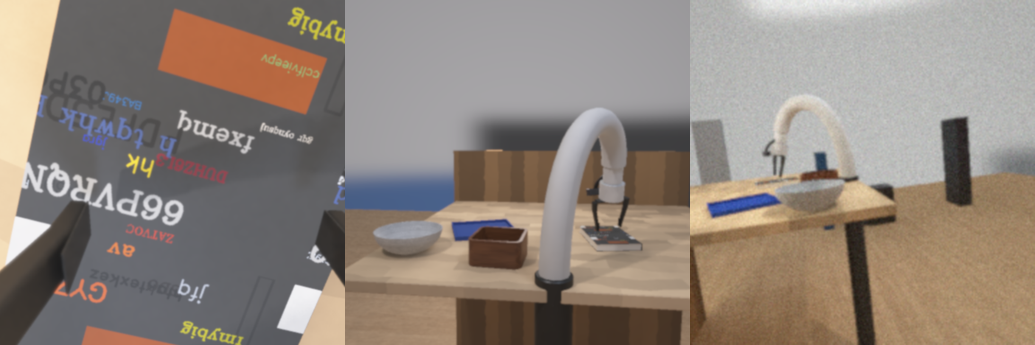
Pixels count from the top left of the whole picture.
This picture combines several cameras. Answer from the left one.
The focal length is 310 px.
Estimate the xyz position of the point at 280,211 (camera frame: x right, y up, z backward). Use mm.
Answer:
(45, -16, -136)

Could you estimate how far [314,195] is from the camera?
13.6cm

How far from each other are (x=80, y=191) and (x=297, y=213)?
0.091m

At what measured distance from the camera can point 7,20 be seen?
0.127m

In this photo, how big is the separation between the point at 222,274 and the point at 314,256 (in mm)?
41

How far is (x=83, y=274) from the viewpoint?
5.23 inches

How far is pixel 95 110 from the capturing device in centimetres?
11.8

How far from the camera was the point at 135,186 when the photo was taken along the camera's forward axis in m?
0.127

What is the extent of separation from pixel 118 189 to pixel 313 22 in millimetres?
98

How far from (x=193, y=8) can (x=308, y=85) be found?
0.174 ft

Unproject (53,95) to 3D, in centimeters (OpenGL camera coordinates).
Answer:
(-4.5, 2.9, -11.5)

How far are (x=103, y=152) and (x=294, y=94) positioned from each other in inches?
3.07

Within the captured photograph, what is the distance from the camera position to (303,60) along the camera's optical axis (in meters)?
0.123

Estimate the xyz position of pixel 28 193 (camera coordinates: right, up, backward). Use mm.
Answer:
(-58, -8, -123)

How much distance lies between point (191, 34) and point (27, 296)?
100mm

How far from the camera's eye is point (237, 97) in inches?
4.85

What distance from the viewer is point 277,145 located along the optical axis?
0.424ft

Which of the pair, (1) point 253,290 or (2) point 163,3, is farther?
(1) point 253,290

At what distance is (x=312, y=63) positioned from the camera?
0.123m

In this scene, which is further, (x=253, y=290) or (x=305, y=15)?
(x=253, y=290)
